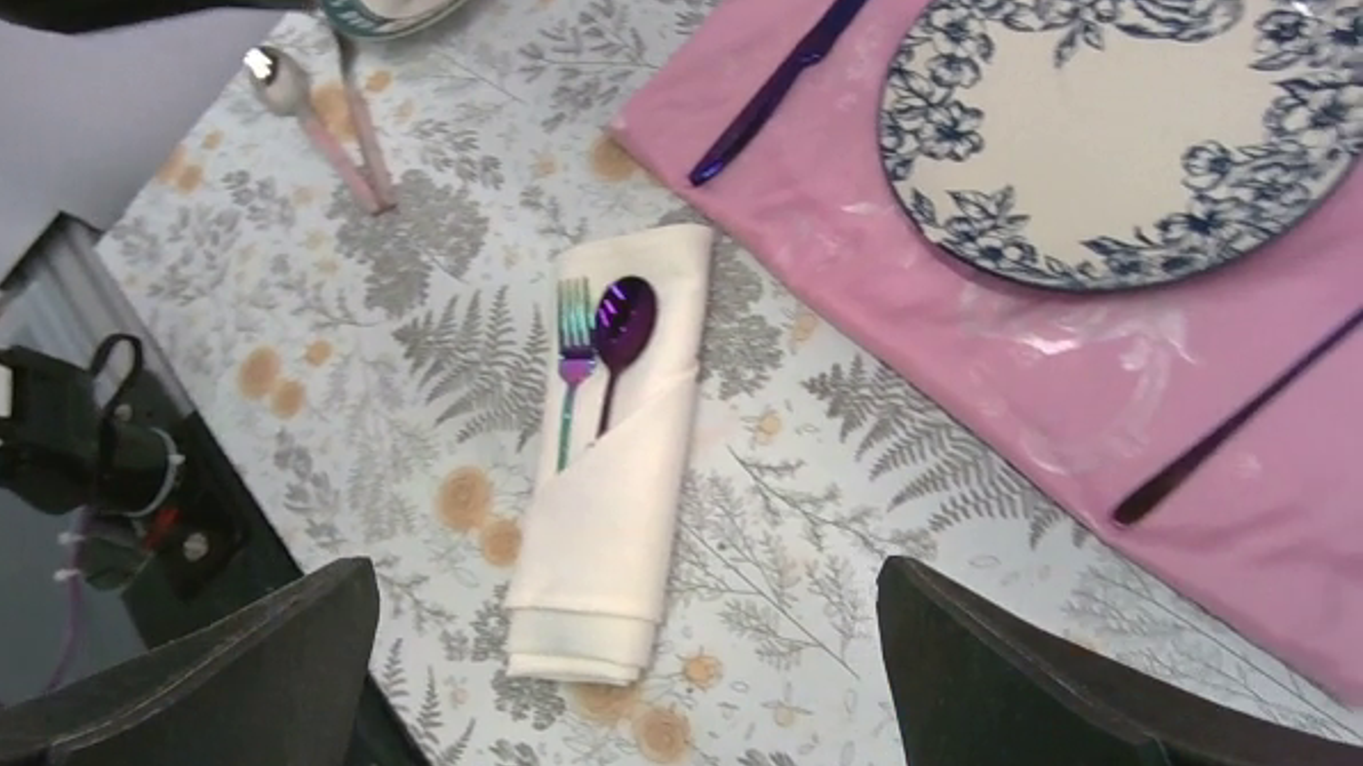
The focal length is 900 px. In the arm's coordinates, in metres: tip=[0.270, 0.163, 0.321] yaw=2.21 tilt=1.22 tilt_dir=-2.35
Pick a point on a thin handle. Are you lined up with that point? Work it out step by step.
Thin handle: pixel (1142, 501)
Going straight down, the gripper lands at: (883, 695)
Gap right in the picture ~ 0.119 m
Gap up in the picture ~ 0.080 m
Picture right, in the arm's axes = (cos(yaw), sin(yaw)) = (cos(2.21), sin(2.21)) = (-0.597, 0.803)
Picture up, in the arm's axes = (-sin(yaw), cos(yaw)) = (-0.803, -0.597)
Move = gap right * picture right + gap up * picture up = 0.119 * (-0.597, 0.803) + 0.080 * (-0.803, -0.597) = (-0.135, 0.048) m
Target = tip + move = (0.270, 0.163) + (-0.135, 0.048) = (0.135, 0.211) m
Length of the move = sqrt((-0.135)**2 + 0.048**2) = 0.143 m
Lined up (within 0.02 m)? 0.143 >= 0.02, so no
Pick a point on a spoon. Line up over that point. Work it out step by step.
Spoon: pixel (627, 305)
Going straight down, the gripper lands at: (883, 695)
Gap right in the picture ~ -0.118 m
Gap up in the picture ~ 0.211 m
Picture right, in the arm's axes = (cos(yaw), sin(yaw)) = (cos(2.21), sin(2.21)) = (-0.597, 0.803)
Picture up, in the arm's axes = (-sin(yaw), cos(yaw)) = (-0.803, -0.597)
Move = gap right * picture right + gap up * picture up = -0.118 * (-0.597, 0.803) + 0.211 * (-0.803, -0.597) = (-0.099, -0.221) m
Target = tip + move = (0.270, 0.163) + (-0.099, -0.221) = (0.171, -0.058) m
Length of the move = sqrt((-0.099)**2 + (-0.221)**2) = 0.242 m
Lined up already (within 0.02 m)? 0.242 >= 0.02, so no
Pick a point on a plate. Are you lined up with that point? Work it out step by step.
Plate: pixel (1121, 101)
Going straight down, the gripper lands at: (883, 695)
Gap right in the picture ~ 0.140 m
Gap up in the picture ~ 0.279 m
Picture right, in the arm's axes = (cos(yaw), sin(yaw)) = (cos(2.21), sin(2.21)) = (-0.597, 0.803)
Picture up, in the arm's axes = (-sin(yaw), cos(yaw)) = (-0.803, -0.597)
Move = gap right * picture right + gap up * picture up = 0.140 * (-0.597, 0.803) + 0.279 * (-0.803, -0.597) = (-0.308, -0.054) m
Target = tip + move = (0.270, 0.163) + (-0.308, -0.054) = (-0.038, 0.109) m
Length of the move = sqrt((-0.308)**2 + (-0.054)**2) = 0.313 m
Lined up (within 0.02 m)? 0.313 >= 0.02, so no
